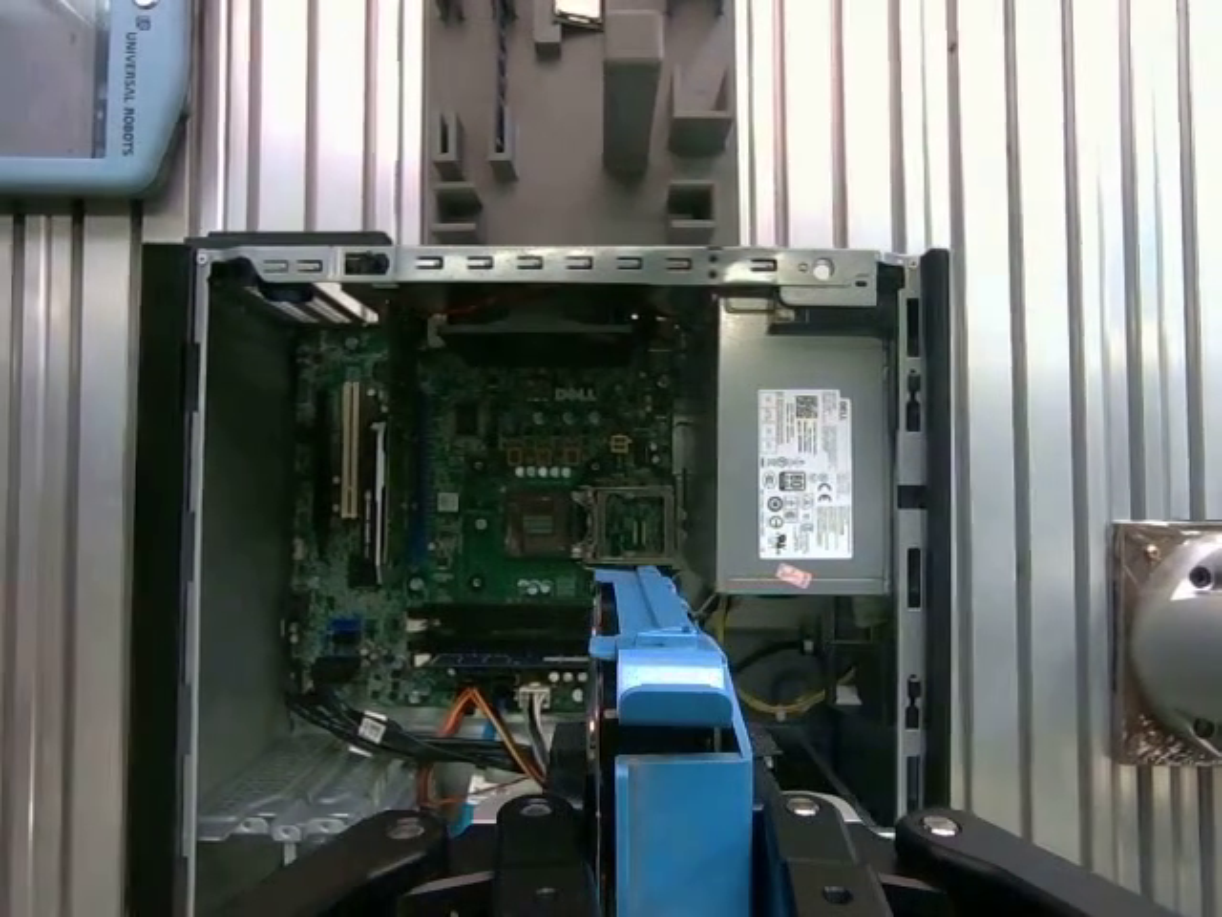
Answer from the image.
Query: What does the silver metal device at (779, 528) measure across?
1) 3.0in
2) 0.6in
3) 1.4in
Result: 1)
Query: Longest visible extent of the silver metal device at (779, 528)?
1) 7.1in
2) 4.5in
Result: 2)
